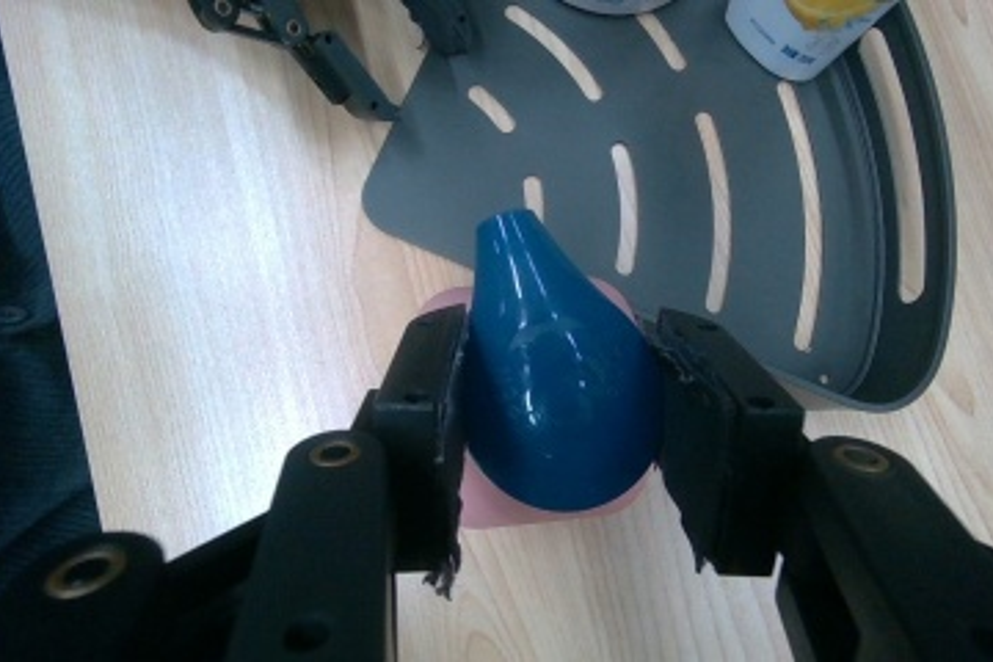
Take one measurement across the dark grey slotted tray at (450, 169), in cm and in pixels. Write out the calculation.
Real size ≈ 22.2 cm
Edge pixels: (365, 192), (952, 210)
Apparent size = sqrt((952 - 365)^2 + (210 - 192)^2) = 587 px
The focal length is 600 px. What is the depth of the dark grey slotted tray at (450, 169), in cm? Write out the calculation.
Distance from the camera = focal length * real size / apparent size = 600 * 22.2 / 587 = 22.7 cm
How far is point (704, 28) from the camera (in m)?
0.262
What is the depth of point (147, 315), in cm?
23.6
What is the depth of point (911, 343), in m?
0.226
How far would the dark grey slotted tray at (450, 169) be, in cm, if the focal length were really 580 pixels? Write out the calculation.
Distance from the camera = focal length * real size / apparent size = 580 * 22.2 / 587 = 21.9 cm
